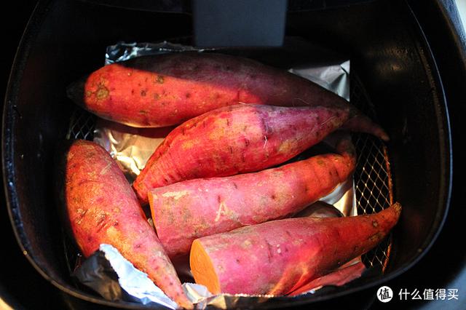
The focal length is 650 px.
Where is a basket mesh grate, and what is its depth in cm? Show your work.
Location: (364, 171)
Opposite edges: (76, 112), (390, 180)
Size in pixels = √((390 - 76)² + (180 - 112)²) = 321 px
True size ≈ 19.6 cm
Depth = focal length × true size / size in pixels = 650 × 19.6 / 321 = 39.7 cm
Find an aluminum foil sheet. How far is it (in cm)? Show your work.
Location: (148, 140)
Opposite edges: (107, 297), (308, 63)
Size in pixels = √((308 - 107)² + (297 - 63)²) = 308 px
True size ≈ 19.0 cm
Depth = focal length × true size / size in pixels = 650 × 19.0 / 308 = 40.1 cm
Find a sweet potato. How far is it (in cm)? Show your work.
Location: (196, 89)
Opposite edges: (70, 85), (386, 135)
Size in pixels = √((386 - 70)² + (135 - 85)²) = 320 px
True size ≈ 18.6 cm
Depth = focal length × true size / size in pixels = 650 × 18.6 / 320 = 37.8 cm
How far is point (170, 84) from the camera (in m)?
0.375
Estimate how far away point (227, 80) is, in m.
0.378
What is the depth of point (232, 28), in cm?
31.4
